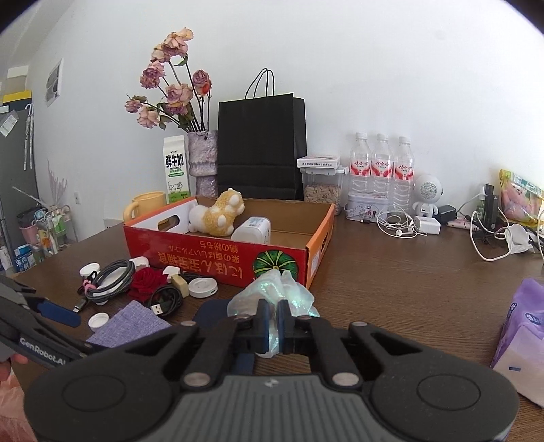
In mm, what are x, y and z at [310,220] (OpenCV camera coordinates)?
(77, -52, 506)

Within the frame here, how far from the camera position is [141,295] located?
29.8cm

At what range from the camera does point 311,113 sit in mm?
679

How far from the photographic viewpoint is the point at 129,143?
1.011m

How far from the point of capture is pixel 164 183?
3.285 ft

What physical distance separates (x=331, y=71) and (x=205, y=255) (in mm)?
650

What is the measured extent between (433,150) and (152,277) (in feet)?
2.433

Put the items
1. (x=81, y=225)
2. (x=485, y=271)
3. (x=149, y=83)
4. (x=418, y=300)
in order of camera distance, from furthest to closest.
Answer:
1. (x=81, y=225)
2. (x=149, y=83)
3. (x=485, y=271)
4. (x=418, y=300)

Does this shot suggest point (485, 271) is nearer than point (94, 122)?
Yes

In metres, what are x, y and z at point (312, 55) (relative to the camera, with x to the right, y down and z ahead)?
(0.123, -0.577, 0.602)

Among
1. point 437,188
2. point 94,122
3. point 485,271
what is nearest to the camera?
point 485,271

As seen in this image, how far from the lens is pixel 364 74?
1.880 ft

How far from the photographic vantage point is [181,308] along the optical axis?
0.981ft

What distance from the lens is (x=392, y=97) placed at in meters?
0.569

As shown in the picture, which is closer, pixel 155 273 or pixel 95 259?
pixel 155 273

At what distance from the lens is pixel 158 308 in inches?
10.83

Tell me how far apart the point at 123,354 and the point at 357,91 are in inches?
30.59

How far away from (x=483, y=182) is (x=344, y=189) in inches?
17.63

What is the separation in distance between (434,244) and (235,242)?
421 mm

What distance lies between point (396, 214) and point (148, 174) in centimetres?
101.4

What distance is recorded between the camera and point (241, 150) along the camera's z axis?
27.41 inches

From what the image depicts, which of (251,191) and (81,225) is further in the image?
(81,225)

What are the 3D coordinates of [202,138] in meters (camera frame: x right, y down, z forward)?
(-0.216, -0.332, 0.714)
